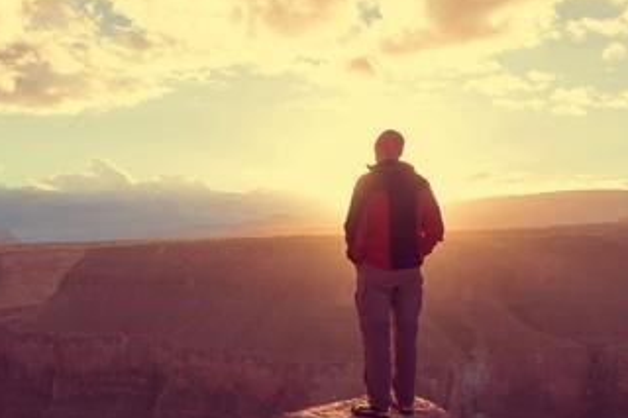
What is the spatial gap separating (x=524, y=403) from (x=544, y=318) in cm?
685

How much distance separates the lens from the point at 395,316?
698 cm

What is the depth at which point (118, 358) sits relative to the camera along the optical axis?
3931 cm

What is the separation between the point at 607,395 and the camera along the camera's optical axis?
107ft

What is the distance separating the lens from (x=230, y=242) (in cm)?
4720

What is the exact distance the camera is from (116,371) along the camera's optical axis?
39202 mm

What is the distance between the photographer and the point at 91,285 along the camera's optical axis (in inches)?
1820

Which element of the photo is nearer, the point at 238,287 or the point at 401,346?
the point at 401,346

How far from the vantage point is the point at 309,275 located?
42146 millimetres

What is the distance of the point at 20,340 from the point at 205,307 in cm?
1229

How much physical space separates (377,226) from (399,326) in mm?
1027

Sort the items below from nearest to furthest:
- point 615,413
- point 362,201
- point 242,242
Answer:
1. point 362,201
2. point 615,413
3. point 242,242

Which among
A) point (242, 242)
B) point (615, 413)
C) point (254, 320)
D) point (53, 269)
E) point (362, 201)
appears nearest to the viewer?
point (362, 201)

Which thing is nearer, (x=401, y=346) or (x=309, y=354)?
(x=401, y=346)

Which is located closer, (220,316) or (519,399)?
(519,399)

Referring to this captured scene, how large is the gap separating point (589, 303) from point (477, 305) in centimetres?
606

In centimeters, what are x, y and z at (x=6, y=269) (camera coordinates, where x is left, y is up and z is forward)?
(3130, -620, 6688)

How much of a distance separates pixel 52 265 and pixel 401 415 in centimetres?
7038

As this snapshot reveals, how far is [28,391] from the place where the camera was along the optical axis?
133 ft

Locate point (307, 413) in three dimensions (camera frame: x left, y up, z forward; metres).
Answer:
(0.08, -2.11, 6.92)

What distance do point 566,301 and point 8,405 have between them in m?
33.9

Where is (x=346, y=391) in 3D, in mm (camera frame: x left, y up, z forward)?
(-1486, -8771, 32468)

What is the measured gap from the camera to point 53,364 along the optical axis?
40366 millimetres
